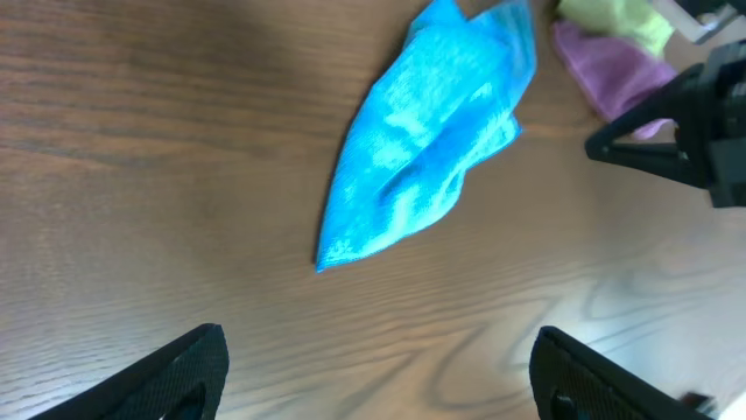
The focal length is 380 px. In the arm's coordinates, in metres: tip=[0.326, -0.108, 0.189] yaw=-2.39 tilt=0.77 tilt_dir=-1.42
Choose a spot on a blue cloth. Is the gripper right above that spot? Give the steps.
Blue cloth: pixel (436, 123)
Spot straight below the gripper: (238, 294)
Error right in the image ≈ 0.155 m
Error up in the image ≈ 0.148 m
Image right, in the arm's axes = (cos(yaw), sin(yaw)) = (cos(-2.39), sin(-2.39)) = (-0.731, -0.683)
Image up, in the arm's axes = (-sin(yaw), cos(yaw)) = (0.683, -0.731)
Move = error right · image right + error up · image up = 0.155 · (-0.731, -0.683) + 0.148 · (0.683, -0.731) = (-0.012, -0.214) m
New position = tip + move = (0.326, -0.108) + (-0.012, -0.214) = (0.314, -0.322) m
Distance to move = √((-0.012)² + (-0.214)²) = 0.214 m
Lined up (within 0.02 m)? 0.214 ≥ 0.02, so no
